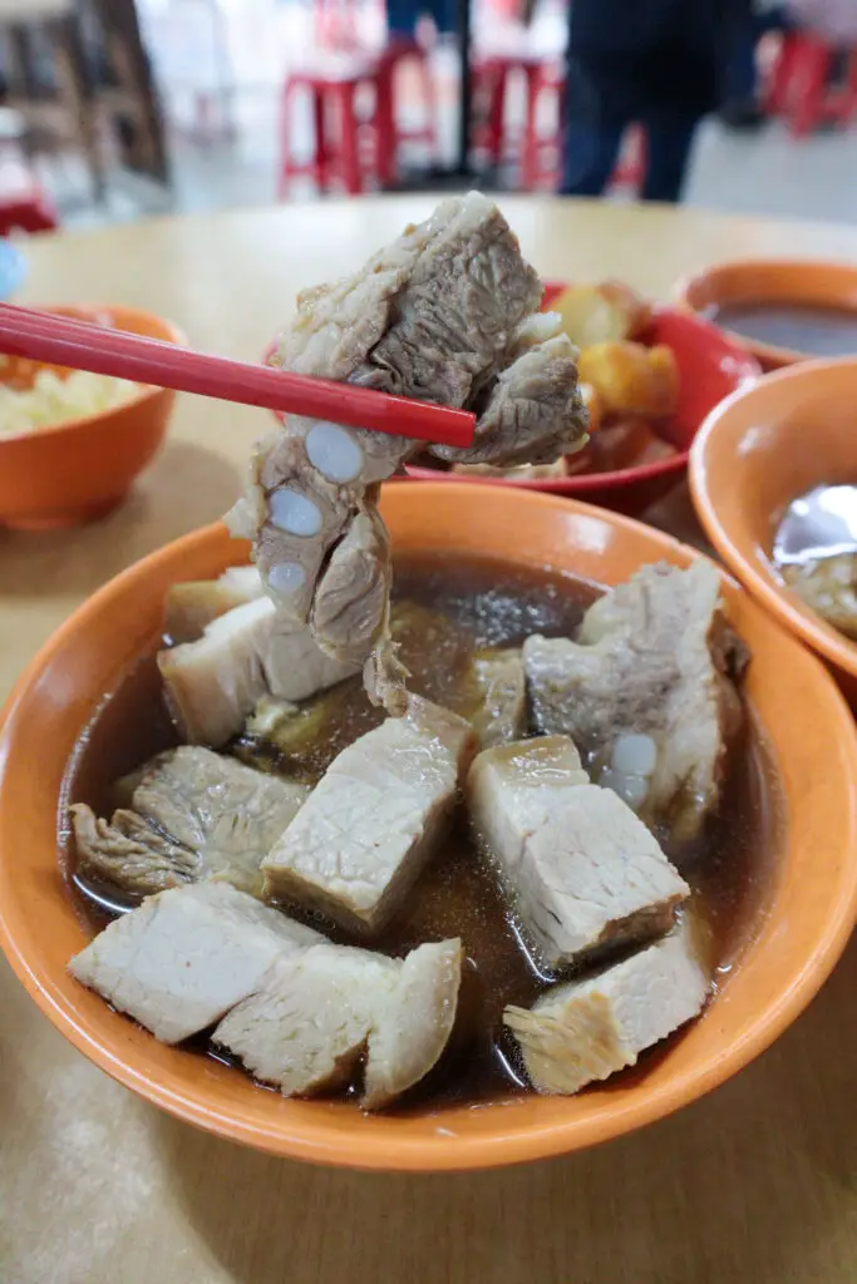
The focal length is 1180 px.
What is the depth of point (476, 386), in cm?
21.5
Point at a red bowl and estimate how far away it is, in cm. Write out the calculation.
Location: (695, 401)
Edge pixels: (407, 478), (745, 351)
Apparent span = sqrt((745 - 407)^2 + (478 - 351)^2) = 361 px
True span: about 10.9 cm
Distance = focal length * true span / apparent span = 1180 * 10.9 / 361 = 35.6 cm
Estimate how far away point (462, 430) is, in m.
0.21
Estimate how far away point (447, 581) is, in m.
0.30
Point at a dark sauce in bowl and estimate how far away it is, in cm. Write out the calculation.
Location: (457, 869)
Edge pixels: (117, 695), (754, 910)
Apparent span = sqrt((754 - 117)^2 + (910 - 695)^2) = 672 px
True span: about 14.3 cm
Distance = focal length * true span / apparent span = 1180 * 14.3 / 672 = 25.1 cm
